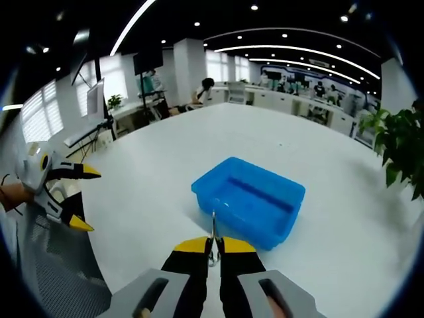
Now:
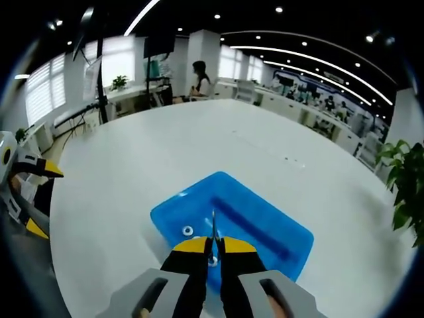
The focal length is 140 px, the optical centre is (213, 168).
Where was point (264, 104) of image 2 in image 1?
[257, 102]
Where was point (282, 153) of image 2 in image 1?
[277, 141]
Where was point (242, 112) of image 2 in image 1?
[238, 113]
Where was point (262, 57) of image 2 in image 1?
[246, 55]
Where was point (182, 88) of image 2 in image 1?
[175, 98]
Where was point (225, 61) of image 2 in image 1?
[212, 66]
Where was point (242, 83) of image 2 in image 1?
[233, 85]
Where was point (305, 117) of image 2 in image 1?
[298, 108]
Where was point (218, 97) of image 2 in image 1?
[212, 102]
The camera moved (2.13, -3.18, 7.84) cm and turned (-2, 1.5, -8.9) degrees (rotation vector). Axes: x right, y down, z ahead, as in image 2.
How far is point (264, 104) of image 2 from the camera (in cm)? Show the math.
Match in image 1: (257, 102)
Lens distortion: too large to triangulate
Estimated depth ≈ 233.1 cm
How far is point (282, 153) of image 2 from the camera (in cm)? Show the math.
Match in image 1: (277, 141)
Lens distortion: too large to triangulate
Estimated depth ≈ 39.0 cm
